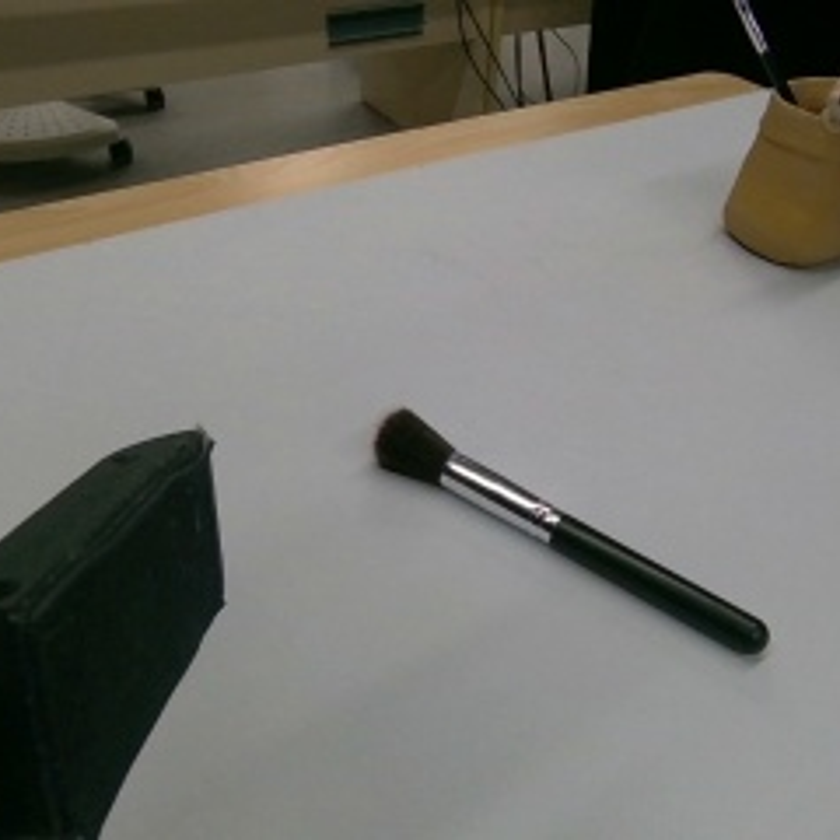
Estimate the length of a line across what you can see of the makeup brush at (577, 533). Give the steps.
Real span ≈ 14.6 cm
Endpoints: (378, 430), (766, 632)
Apparent span = √((766 - 378)² + (632 - 430)²) = 437 px
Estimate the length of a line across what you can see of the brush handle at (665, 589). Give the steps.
Real span ≈ 7.3 cm
Endpoints: (554, 529), (763, 643)
Apparent span = √((763 - 554)² + (643 - 529)²) = 238 px
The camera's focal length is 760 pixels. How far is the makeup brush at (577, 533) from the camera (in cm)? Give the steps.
Depth = focal length · real span / apparent span = 760 · 14.6 / 437 = 25.4 cm
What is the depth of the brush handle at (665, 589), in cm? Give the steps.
Depth = focal length · real span / apparent span = 760 · 7.3 / 238 = 23.3 cm
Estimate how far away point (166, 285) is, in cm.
36.8
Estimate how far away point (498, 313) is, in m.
0.366
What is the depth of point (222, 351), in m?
0.332
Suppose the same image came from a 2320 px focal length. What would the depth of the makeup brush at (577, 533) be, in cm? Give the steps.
Depth = focal length · real span / apparent span = 2320 · 14.6 / 437 = 77.5 cm
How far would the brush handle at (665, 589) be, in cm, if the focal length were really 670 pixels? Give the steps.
Depth = focal length · real span / apparent span = 670 · 7.3 / 238 = 20.6 cm
